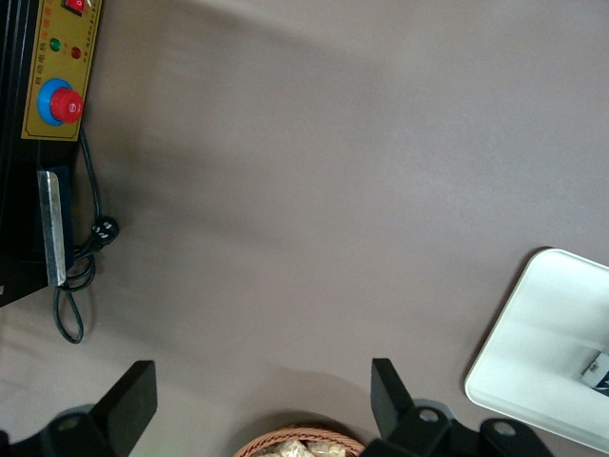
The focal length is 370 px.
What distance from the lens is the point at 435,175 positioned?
0.493 meters

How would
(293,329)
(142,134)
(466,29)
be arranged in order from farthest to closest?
(293,329), (142,134), (466,29)

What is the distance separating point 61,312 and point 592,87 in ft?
2.666

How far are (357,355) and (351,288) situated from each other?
10.8cm

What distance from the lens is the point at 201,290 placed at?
54.8 cm

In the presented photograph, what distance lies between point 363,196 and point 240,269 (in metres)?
0.205

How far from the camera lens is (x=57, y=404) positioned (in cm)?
61.7

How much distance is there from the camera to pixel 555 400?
549mm

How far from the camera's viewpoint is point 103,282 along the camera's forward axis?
1.839 ft

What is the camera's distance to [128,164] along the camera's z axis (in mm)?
513

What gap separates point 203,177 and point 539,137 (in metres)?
0.450

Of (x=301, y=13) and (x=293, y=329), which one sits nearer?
(x=301, y=13)

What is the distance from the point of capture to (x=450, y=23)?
0.456 m

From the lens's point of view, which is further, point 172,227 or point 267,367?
point 267,367

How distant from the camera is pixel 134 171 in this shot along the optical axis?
516 mm

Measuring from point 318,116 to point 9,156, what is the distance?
358 millimetres

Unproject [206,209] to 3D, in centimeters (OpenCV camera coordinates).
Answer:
(-14.1, -3.3, 52.1)

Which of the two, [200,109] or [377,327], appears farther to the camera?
[377,327]

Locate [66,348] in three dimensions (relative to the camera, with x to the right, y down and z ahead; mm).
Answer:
(-388, 186, 590)

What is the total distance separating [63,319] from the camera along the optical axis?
57.6cm

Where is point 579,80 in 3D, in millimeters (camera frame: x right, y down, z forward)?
(342, -193, 462)

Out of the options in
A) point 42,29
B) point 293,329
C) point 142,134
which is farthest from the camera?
point 293,329

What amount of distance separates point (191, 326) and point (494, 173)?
19.04 inches
